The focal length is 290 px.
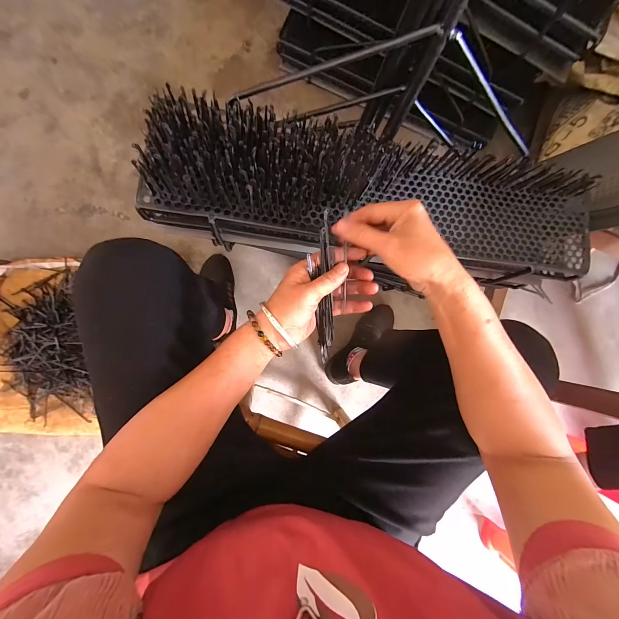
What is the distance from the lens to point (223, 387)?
292 mm

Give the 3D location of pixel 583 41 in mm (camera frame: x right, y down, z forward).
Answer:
(500, -490, 522)

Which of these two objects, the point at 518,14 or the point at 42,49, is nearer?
the point at 518,14

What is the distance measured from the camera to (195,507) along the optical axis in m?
0.350

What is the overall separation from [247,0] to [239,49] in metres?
0.141

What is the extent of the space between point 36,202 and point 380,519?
3.389 feet

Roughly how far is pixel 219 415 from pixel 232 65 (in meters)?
0.955

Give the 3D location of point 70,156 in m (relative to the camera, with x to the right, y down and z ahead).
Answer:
(-0.618, -0.394, 0.738)

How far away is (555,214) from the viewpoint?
41.4cm

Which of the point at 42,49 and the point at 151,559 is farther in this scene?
the point at 42,49

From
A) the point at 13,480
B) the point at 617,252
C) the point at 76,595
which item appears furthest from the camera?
the point at 617,252

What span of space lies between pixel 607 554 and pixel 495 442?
103mm

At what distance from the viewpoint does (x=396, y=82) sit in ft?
1.073

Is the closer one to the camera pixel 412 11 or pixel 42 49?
pixel 412 11

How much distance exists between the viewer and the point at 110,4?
0.762m

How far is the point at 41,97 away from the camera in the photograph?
740mm

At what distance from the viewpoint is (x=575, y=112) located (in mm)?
709

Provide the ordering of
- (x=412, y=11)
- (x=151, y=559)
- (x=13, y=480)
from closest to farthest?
(x=412, y=11)
(x=151, y=559)
(x=13, y=480)

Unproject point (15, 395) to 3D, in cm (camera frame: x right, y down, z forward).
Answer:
(-69.9, 20.4, 68.1)

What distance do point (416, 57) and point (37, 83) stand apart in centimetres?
97.4

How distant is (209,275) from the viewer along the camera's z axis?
71.3 cm

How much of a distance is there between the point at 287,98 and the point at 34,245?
0.772 metres

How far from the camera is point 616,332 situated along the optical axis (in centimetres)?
91.5
